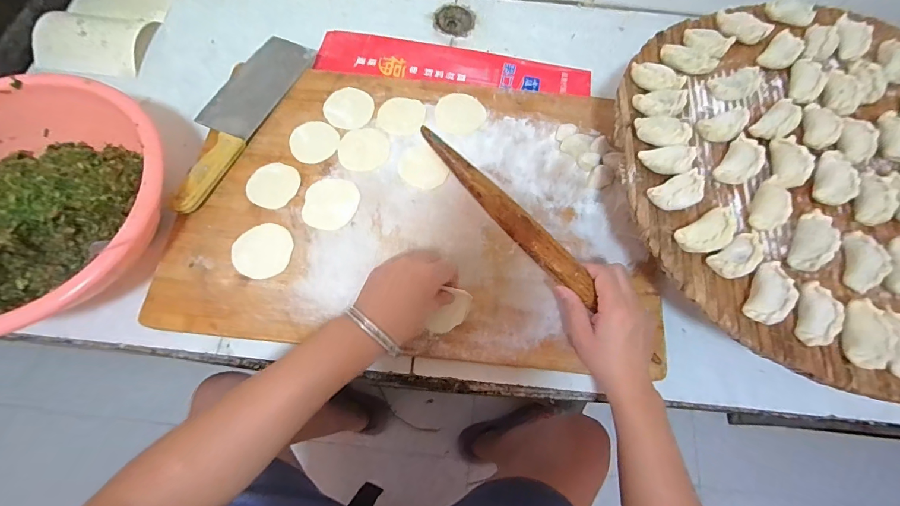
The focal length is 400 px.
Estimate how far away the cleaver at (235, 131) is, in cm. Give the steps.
Edges: (300, 44), (172, 207)
Real span ≈ 26.6 cm
Apparent span = √((300 − 172)² + (207 − 44)²) = 207 px
Depth = focal length × real span / apparent span = 400 × 26.6 / 207 = 51.4 cm
